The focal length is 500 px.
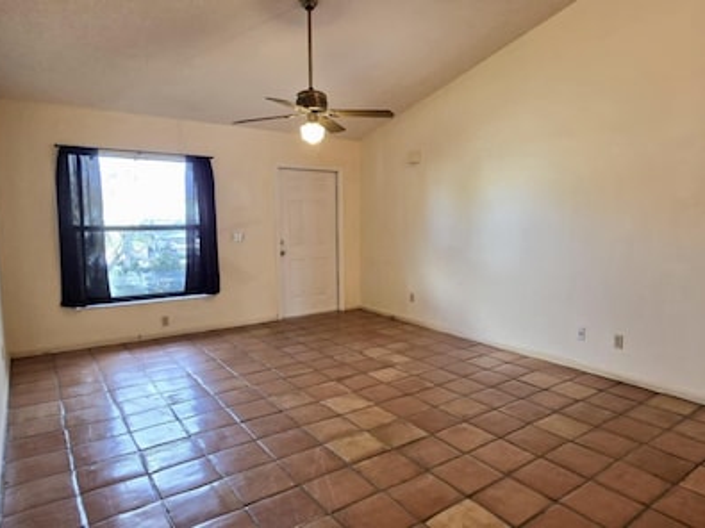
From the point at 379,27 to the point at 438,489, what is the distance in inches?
136

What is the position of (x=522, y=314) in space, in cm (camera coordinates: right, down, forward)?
(165, 49, 465)

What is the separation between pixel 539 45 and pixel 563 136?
2.81 feet

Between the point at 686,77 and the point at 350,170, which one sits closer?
the point at 686,77

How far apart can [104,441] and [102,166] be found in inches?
119

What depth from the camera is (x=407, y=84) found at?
516 cm

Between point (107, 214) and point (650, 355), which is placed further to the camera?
point (107, 214)

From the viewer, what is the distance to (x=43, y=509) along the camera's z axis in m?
2.53

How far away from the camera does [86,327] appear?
17.4 feet

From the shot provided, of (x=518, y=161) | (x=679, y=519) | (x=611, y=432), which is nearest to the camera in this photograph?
(x=679, y=519)

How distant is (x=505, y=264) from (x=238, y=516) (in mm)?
3345

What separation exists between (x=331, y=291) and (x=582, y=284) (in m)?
3.62

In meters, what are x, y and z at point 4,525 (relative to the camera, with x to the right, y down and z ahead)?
(-1.55, 1.18, 2.42)

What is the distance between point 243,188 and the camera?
600 cm

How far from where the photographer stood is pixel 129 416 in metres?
3.58

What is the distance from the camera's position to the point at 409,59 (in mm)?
4627

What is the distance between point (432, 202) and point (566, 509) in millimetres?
3818

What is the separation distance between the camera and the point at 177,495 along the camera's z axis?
8.52ft

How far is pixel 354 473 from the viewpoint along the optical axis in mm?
2700

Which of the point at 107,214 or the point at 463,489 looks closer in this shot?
the point at 463,489

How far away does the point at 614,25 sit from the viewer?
3.68 metres

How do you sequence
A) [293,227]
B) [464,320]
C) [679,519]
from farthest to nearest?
[293,227] > [464,320] > [679,519]

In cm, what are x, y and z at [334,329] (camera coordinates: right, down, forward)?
(-18, 77, 591)
